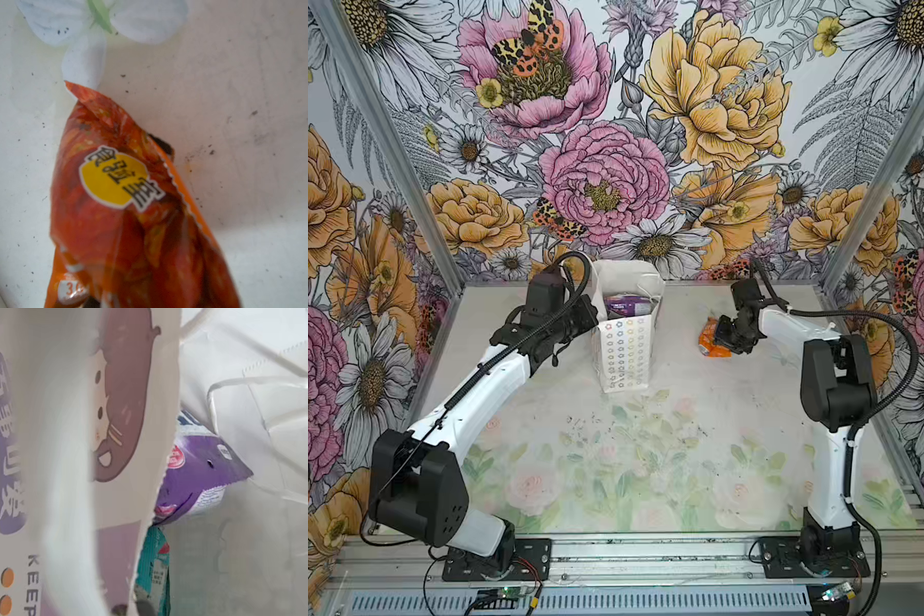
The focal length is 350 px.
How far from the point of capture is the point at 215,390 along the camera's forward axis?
8.87 inches

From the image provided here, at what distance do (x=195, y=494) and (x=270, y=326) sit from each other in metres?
0.096

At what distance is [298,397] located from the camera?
0.205 m

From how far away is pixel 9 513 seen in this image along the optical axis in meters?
0.160

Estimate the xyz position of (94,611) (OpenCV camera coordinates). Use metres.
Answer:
(-0.014, 0.031, 0.082)

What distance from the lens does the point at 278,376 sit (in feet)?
0.670

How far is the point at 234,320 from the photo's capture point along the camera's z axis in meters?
0.189

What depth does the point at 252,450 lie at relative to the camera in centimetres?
23.0

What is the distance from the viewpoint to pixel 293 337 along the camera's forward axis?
0.639 ft

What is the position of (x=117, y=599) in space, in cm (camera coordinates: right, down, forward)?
(-0.9, 3.0, 8.7)

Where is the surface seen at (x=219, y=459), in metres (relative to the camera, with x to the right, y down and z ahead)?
(0.039, -0.002, 0.215)

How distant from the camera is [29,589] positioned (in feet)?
0.468

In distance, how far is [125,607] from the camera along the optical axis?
0.086m
